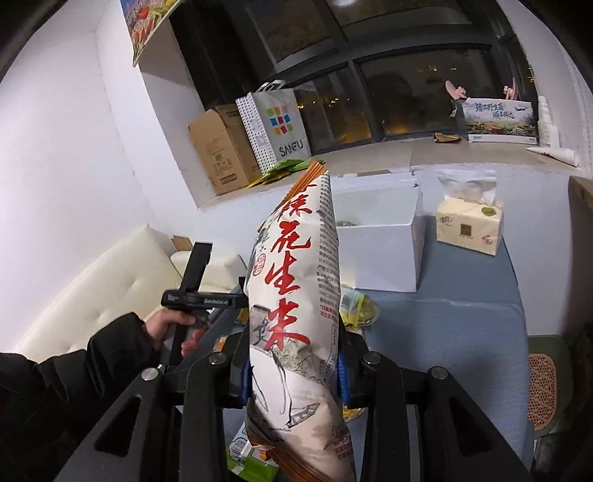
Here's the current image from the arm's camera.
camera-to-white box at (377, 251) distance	31.0 cm
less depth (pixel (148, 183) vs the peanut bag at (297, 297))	the peanut bag at (297, 297)
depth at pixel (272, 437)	6.3 cm
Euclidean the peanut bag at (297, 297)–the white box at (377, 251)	25.6 cm
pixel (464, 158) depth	40.1 cm
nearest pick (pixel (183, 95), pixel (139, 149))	pixel (183, 95)
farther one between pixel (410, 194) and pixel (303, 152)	pixel (303, 152)
